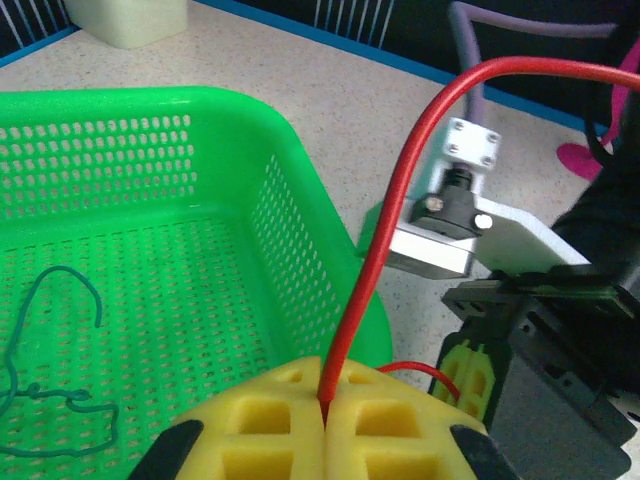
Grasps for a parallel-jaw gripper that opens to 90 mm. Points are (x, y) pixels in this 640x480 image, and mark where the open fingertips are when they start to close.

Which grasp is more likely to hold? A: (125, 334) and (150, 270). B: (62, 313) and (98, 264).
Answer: B

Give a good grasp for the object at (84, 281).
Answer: [[66, 306], [90, 267]]

